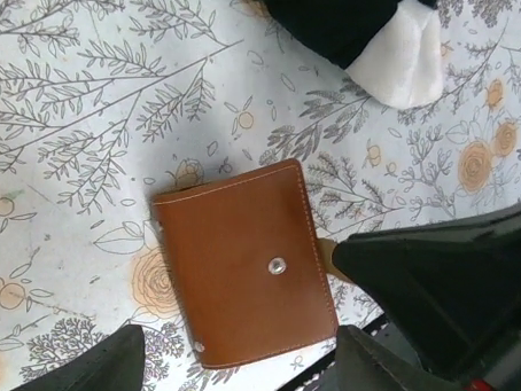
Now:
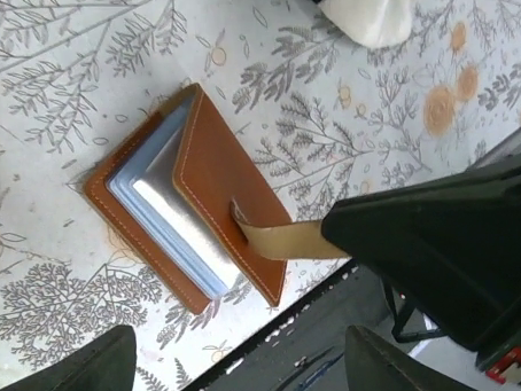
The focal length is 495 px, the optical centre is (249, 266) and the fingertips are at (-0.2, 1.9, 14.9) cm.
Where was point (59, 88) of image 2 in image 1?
[90, 154]
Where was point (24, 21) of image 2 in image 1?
[61, 94]
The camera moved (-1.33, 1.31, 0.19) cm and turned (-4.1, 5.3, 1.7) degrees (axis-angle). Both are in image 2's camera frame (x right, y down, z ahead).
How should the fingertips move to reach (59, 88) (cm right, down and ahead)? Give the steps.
In image 1: (90, 154)
Lens distortion: small
With the camera's turn undone = (90, 154) rotated by (4.1, -5.3, -1.7) degrees = (30, 117)
Disparity in x = 30 - 59 = -29 px
Pixels from centre = 30 - 249 = -219 px
Depth = (focal length · move right - pixels from centre · move ahead) / disparity = (495 · (-1.33) - (-219) · 0.19) / (-29) = (-658.35 - (-41.61)) / (-29) = -616.74 / (-29) = 21.3 cm
Right of the camera = (x - centre x) · depth / focal length = (59 - 249) · 21.3 / 495 = -8.2 cm
Down from the camera = (y - centre y) · depth / focal length = (88 - 266) · 21.3 / 495 = -7.7 cm
Offset = (right, down, depth) - fingertips = (-8.2, -7.7, 21.3) - (-0.2, 1.9, 14.9) = (-8.0, -9.6, 6.4) cm
Would closing now pinch that exact spot? no
